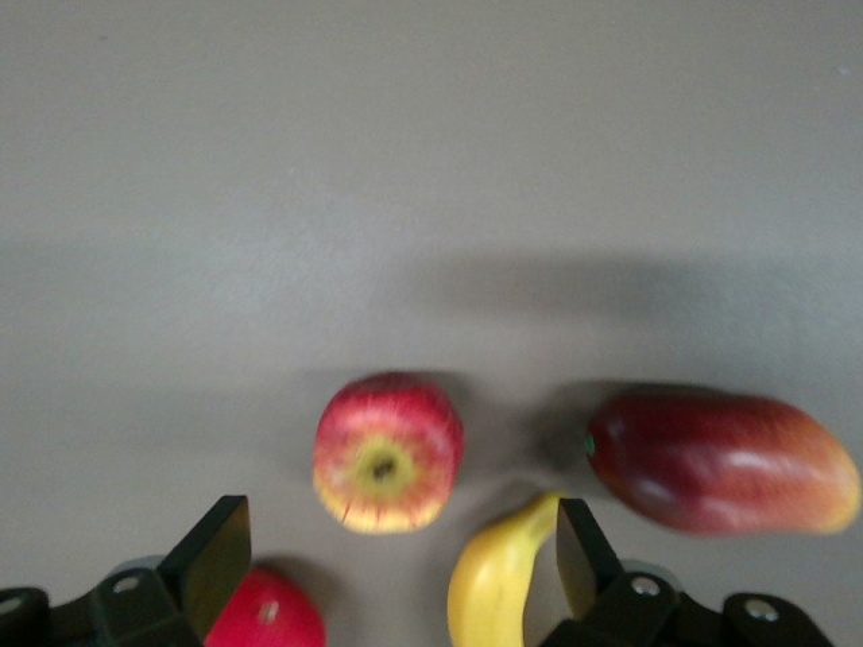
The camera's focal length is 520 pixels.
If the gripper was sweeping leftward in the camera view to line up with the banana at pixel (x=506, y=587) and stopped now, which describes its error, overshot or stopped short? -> Overshot
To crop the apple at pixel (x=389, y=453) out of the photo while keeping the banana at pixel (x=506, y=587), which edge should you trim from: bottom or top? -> Top
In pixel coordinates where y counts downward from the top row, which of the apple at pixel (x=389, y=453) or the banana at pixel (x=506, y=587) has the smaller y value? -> The apple
